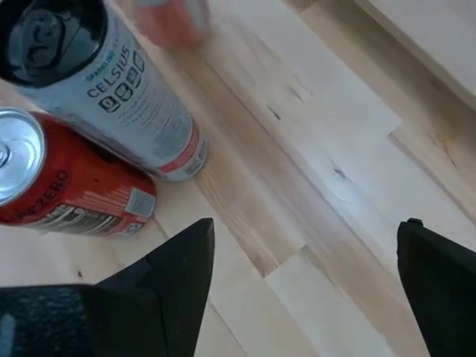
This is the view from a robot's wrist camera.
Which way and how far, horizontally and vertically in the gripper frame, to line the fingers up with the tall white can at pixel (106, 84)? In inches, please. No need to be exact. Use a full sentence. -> The in-plane displacement from the gripper axis to the tall white can at pixel (106, 84) amounts to 4 in left and 2 in up.
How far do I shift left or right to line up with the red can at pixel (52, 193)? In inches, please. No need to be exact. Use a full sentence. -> Compared with the fingertips, the red can at pixel (52, 193) sits off to the side by 5 in left.
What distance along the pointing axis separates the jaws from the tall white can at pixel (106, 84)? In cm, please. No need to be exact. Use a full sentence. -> The approach-axis offset between the TCP and the tall white can at pixel (106, 84) is 6 cm.
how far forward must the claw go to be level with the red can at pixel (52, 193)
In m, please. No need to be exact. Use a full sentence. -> The approach-axis offset between the TCP and the red can at pixel (52, 193) is 0.06 m.
